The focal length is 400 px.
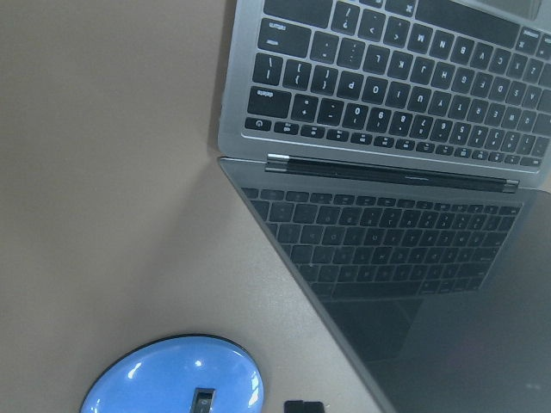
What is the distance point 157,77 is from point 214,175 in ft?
0.22

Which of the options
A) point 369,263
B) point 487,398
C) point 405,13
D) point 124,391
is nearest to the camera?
point 487,398

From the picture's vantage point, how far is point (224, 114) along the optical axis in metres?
0.24

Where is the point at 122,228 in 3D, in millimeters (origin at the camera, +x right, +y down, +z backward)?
(-96, 12, -250)

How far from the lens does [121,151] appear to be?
234 mm

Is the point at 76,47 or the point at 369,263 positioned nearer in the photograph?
the point at 369,263

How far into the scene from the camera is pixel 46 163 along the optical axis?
22.2 centimetres

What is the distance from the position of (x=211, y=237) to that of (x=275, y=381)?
0.510 ft

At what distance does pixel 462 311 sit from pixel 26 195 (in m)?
0.23

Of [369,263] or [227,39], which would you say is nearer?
[369,263]

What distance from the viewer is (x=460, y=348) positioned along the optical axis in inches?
4.45

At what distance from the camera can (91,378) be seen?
0.928ft

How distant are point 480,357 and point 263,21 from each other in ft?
0.65

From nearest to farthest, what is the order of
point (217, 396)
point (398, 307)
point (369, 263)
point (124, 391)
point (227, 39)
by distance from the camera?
point (398, 307) → point (369, 263) → point (227, 39) → point (124, 391) → point (217, 396)

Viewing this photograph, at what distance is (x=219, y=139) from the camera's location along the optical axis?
9.56 inches

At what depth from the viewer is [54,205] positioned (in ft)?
0.76

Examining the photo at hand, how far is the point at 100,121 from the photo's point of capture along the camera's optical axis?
0.735ft

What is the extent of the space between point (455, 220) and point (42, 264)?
0.25m

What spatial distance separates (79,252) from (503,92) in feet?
1.06

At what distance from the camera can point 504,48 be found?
29.2 cm

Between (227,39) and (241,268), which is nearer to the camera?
(227,39)

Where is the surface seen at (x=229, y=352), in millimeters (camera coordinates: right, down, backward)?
(-35, 109, -305)

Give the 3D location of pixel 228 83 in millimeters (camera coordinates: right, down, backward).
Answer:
(-27, -73, -233)
